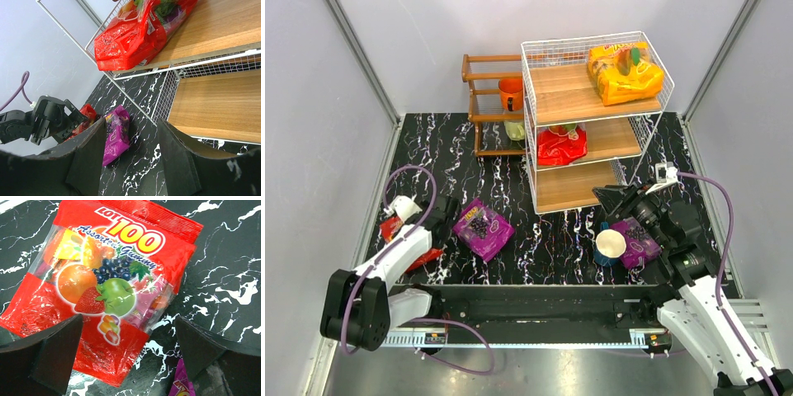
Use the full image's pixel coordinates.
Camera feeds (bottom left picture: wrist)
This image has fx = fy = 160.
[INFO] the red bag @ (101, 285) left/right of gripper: Left.
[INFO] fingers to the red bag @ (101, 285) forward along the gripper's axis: 1.9 centimeters.
